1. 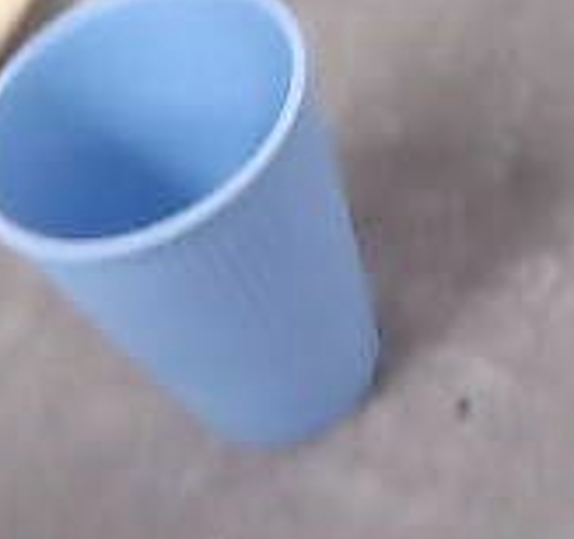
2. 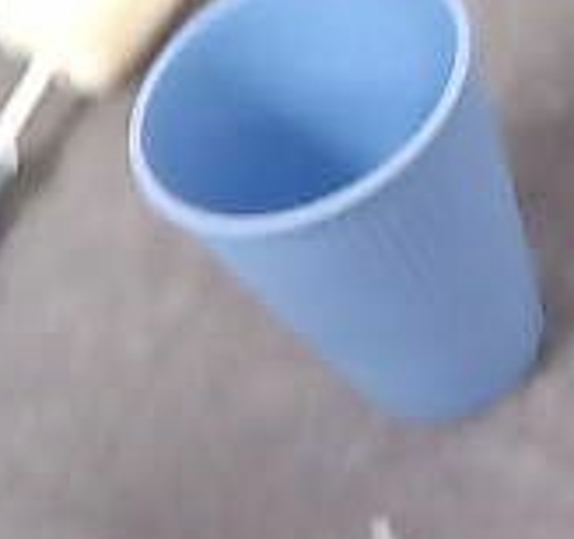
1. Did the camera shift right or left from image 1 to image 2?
Left
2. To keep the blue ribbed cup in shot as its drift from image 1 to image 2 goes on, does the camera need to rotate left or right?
Right
